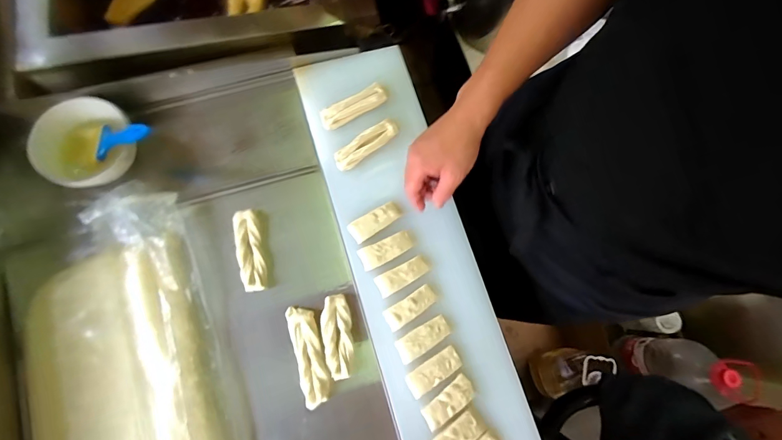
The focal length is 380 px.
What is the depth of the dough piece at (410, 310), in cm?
54.9
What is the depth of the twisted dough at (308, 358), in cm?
53.4
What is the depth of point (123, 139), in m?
0.528
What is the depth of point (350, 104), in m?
0.610
